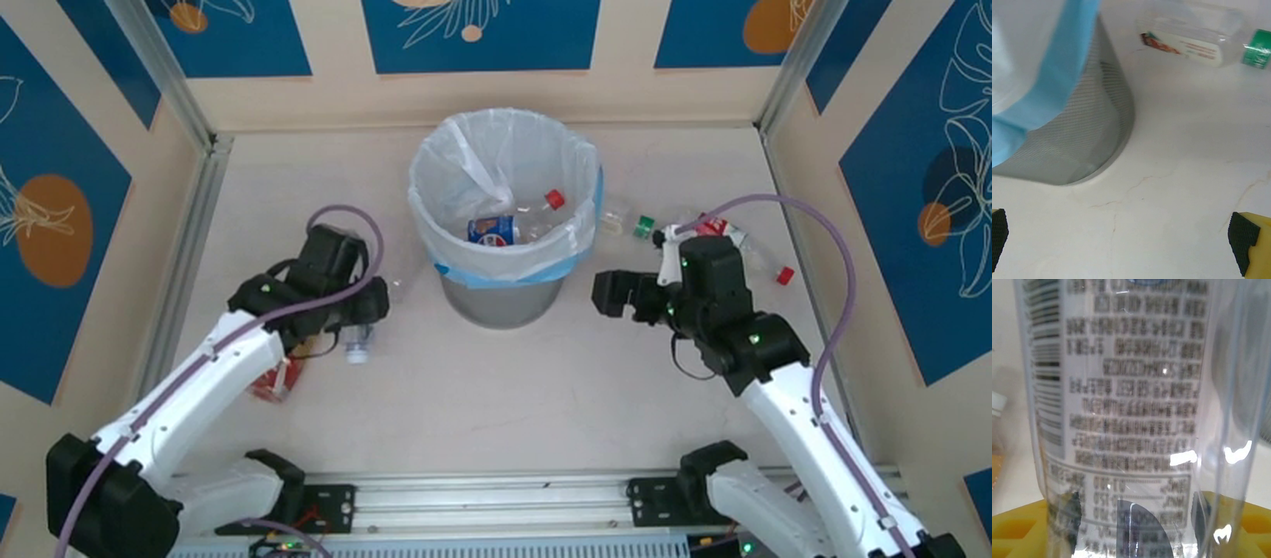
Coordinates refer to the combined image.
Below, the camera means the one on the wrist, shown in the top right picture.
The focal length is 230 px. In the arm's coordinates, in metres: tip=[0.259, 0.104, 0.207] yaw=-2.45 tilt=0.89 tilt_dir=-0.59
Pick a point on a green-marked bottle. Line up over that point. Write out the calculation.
Green-marked bottle: pixel (1203, 43)
Spot straight below the gripper: (1172, 227)
Offset right in the picture ≈ 0.059 m
Offset up in the picture ≈ 0.208 m
Picture right, in the arm's axes = (cos(yaw), sin(yaw)) = (cos(-2.45), sin(-2.45)) = (-0.770, -0.638)
Picture up, in the arm's axes = (-sin(yaw), cos(yaw)) = (0.638, -0.770)
Move = offset right · picture right + offset up · picture up = 0.059 · (-0.770, -0.638) + 0.208 · (0.638, -0.770) = (0.087, -0.198) m
Goal = tip + move = (0.259, 0.104) + (0.087, -0.198) = (0.346, -0.094) m
Distance to move = √(0.087² + (-0.198)²) = 0.216 m
Already lined up (within 0.02 m)? 0.216 ≥ 0.02, so no
